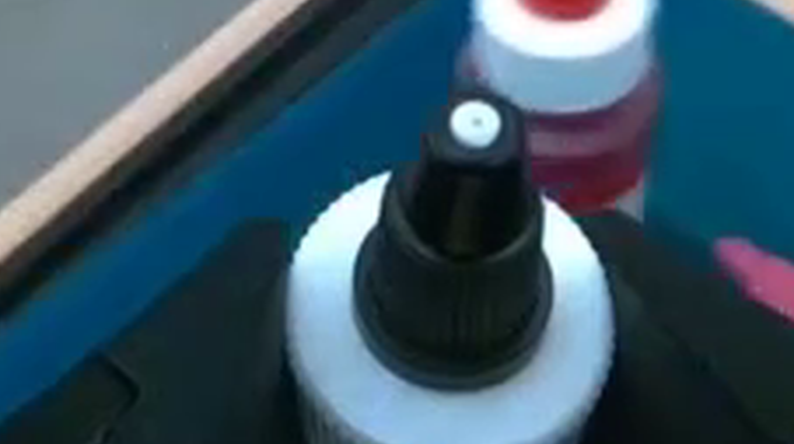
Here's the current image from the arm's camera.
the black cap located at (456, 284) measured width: 1.3 cm
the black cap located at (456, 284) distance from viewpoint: 8.0 cm
